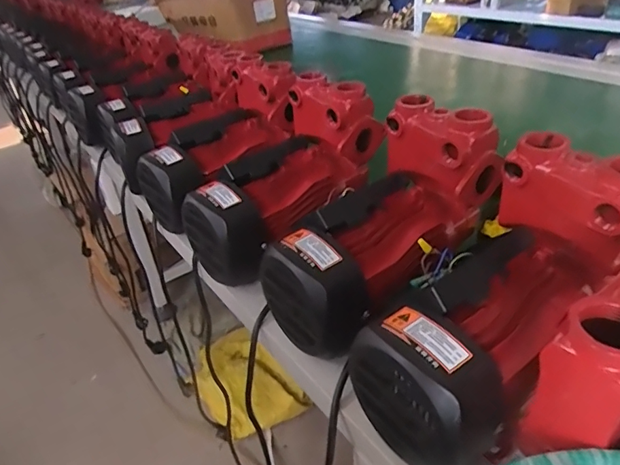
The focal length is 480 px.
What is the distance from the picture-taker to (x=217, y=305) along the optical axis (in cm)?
145.0

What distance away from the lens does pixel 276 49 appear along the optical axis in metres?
1.501

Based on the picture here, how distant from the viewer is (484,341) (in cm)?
35.5

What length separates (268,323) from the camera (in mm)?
542

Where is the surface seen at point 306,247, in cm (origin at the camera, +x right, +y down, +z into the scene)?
(-0.4, 1.4, 45.3)

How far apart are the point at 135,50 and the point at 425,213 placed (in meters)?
0.796

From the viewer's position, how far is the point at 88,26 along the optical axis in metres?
1.272

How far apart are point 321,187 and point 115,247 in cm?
118.7

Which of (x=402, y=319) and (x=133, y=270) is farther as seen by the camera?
(x=133, y=270)

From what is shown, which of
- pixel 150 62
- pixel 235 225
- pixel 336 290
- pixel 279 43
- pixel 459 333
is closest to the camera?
pixel 459 333

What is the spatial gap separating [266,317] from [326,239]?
0.451 ft

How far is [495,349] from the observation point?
1.165 ft

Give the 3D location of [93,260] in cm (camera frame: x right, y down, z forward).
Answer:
(-81.8, 10.7, 180.5)

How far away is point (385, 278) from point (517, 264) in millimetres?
119

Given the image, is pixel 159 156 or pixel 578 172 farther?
pixel 159 156

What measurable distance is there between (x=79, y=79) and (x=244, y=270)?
73.8 centimetres

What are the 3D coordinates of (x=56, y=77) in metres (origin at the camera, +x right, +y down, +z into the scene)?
(-0.593, -0.361, 1.116)

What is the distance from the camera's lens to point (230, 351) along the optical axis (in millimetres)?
1309

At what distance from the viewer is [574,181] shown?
386mm

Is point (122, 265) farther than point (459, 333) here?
Yes

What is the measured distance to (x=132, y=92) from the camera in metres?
0.907

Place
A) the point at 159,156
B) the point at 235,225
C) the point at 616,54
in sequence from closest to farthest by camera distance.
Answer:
1. the point at 235,225
2. the point at 159,156
3. the point at 616,54

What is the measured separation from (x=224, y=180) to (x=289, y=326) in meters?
0.200
